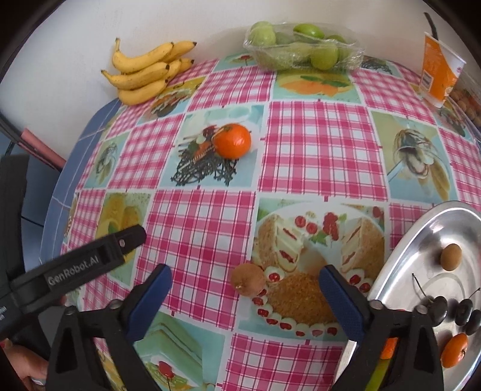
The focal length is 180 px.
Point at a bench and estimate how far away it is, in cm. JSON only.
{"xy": [198, 217], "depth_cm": 17.3}
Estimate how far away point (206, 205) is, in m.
0.17
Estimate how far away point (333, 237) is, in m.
0.13
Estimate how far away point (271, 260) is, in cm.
14.2
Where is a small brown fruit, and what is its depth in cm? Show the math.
Location: (248, 279)
Edge pixels: (237, 265), (260, 293)
Span in the image = √((260 - 237)² + (293 - 265)²) = 36 px
Physical span ≈ 2.6 cm
Distance = focal length × physical span / span in the image = 180 × 2.6 / 36 = 13.0 cm
